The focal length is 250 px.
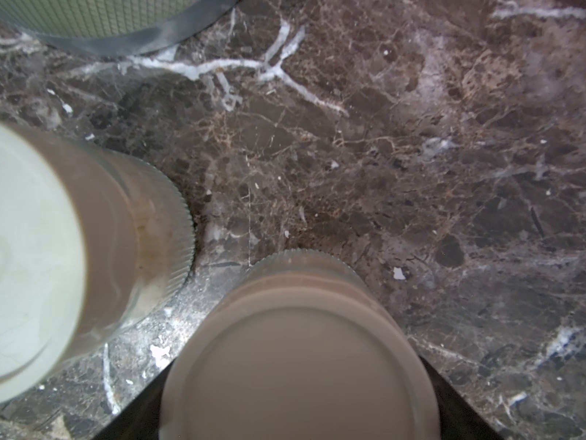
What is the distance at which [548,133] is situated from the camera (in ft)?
0.438

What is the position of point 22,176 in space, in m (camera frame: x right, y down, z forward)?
(-0.072, -0.011, 0.066)

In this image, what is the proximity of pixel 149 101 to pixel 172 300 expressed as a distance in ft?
0.353

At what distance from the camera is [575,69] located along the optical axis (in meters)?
0.132

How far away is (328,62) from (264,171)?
6.6cm

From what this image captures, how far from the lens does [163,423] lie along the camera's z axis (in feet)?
0.218

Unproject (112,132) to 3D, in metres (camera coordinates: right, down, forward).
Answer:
(-0.103, -0.047, 0.143)

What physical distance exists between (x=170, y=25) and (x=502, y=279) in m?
0.217

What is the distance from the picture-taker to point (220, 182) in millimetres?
141

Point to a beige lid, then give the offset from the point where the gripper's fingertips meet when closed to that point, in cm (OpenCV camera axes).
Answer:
[22, 248], offset (-7.5, -4.6, -2.7)

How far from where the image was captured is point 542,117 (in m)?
0.133

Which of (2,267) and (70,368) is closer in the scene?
(2,267)

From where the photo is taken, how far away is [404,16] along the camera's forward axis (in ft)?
0.442

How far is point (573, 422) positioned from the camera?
0.450ft

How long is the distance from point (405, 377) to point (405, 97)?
12.8cm

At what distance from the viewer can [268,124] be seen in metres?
0.139

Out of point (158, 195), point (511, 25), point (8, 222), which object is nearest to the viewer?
point (8, 222)

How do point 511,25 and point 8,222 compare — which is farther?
point 511,25
